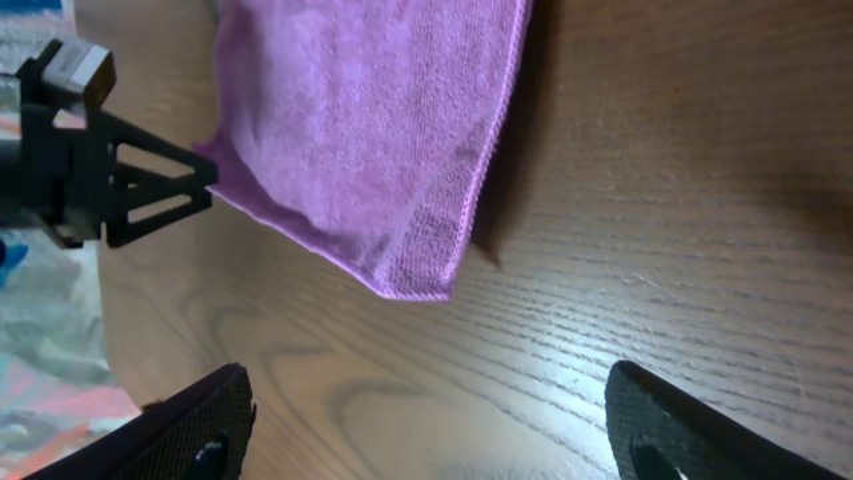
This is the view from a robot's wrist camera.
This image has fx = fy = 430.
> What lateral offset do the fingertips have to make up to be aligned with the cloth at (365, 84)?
The horizontal offset in the image from the tool tip to the cloth at (365, 84) is 3.1 cm to the left.
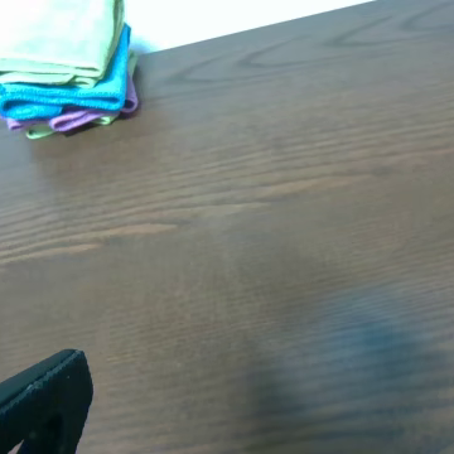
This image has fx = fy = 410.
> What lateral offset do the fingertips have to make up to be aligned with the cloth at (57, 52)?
The horizontal offset in the image from the tool tip to the cloth at (57, 52) is 20.3 cm to the left.
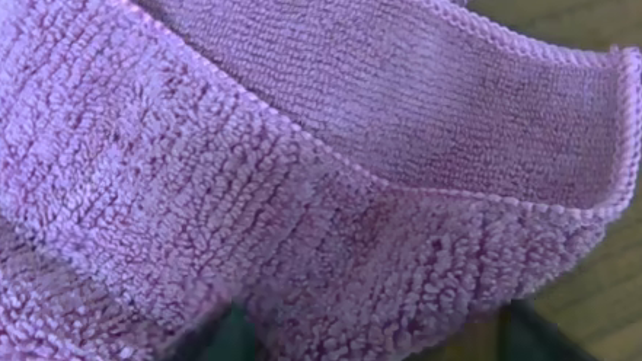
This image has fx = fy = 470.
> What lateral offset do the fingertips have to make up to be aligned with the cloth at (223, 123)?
The horizontal offset in the image from the tool tip to the cloth at (223, 123) is 3.1 cm to the left.
